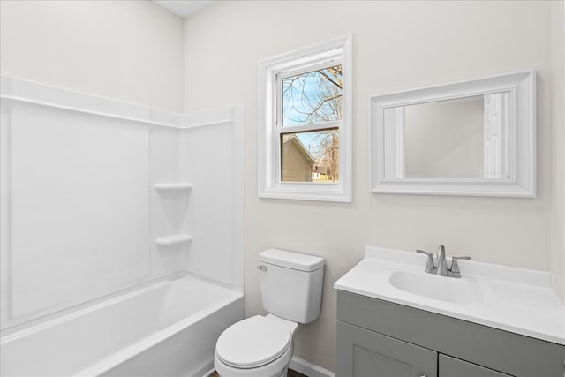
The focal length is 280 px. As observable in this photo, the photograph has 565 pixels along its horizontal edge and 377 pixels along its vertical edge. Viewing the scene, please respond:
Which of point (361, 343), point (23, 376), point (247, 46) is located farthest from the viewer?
point (247, 46)

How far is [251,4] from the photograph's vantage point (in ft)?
7.07

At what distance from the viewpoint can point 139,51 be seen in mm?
2273

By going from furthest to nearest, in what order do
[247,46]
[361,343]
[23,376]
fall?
1. [247,46]
2. [23,376]
3. [361,343]

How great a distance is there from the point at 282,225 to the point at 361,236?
58 cm

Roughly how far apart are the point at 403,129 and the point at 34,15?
90.2 inches

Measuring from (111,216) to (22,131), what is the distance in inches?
29.1

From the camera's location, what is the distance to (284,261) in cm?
179

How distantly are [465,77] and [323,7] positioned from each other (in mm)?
981

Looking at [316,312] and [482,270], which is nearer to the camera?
[482,270]

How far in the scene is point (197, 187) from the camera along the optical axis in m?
2.50

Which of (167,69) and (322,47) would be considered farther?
(167,69)

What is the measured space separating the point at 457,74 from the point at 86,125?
2.27m

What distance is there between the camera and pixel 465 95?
1.38m

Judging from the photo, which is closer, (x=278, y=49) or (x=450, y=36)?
(x=450, y=36)

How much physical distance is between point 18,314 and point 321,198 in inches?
74.9

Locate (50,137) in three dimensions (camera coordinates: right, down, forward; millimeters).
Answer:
(-1439, -318, 1746)

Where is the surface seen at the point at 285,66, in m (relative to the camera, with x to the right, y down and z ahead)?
(0.02, -0.88, 2.03)

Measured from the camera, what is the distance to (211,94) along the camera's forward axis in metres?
2.41

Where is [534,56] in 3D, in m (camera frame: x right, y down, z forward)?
(1.11, -0.58, 1.24)

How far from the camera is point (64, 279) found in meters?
1.81

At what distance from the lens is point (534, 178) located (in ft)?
4.01

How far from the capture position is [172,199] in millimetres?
2500
